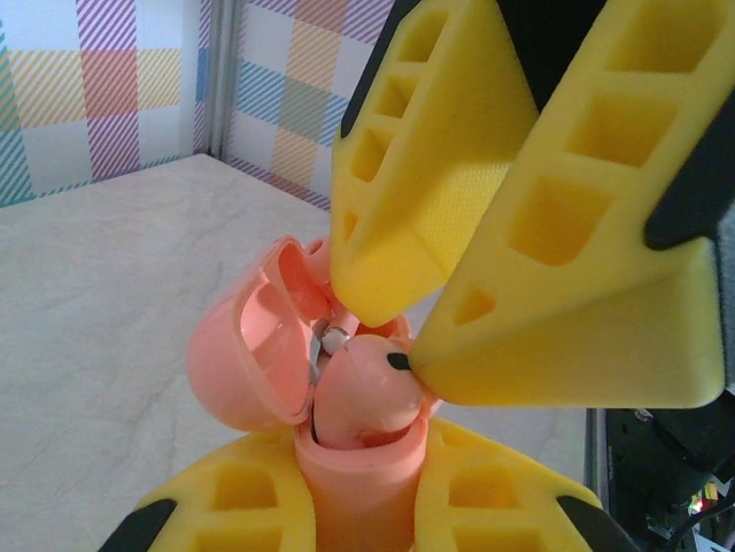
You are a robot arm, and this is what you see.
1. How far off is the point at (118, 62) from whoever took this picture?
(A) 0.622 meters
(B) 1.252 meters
A
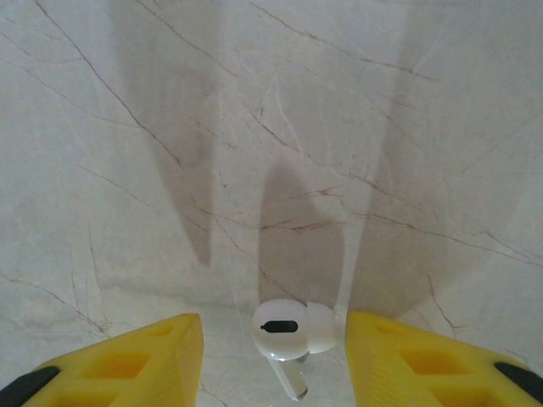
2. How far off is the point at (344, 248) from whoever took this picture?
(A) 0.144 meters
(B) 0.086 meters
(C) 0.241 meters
B
